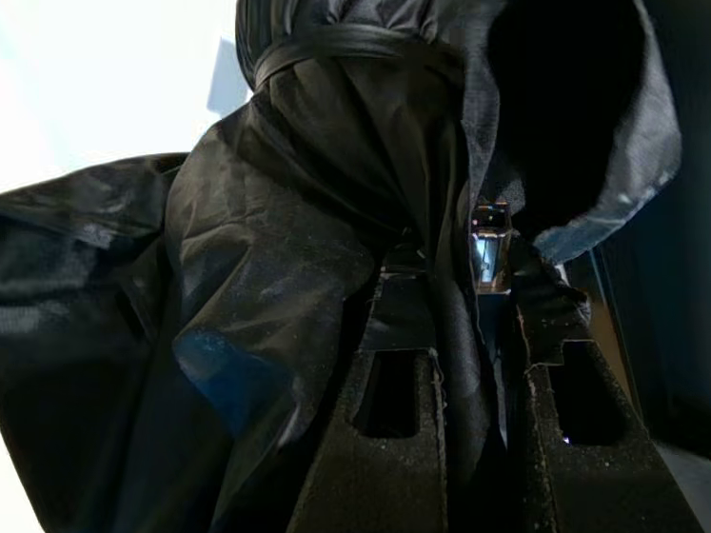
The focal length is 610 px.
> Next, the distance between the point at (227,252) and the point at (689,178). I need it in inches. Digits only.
18.8
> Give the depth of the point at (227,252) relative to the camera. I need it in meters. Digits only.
0.122
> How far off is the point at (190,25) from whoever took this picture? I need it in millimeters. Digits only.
350
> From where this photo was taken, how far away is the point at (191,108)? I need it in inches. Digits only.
14.0
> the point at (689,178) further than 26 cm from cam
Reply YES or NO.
YES
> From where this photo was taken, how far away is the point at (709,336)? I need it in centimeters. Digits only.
54.1
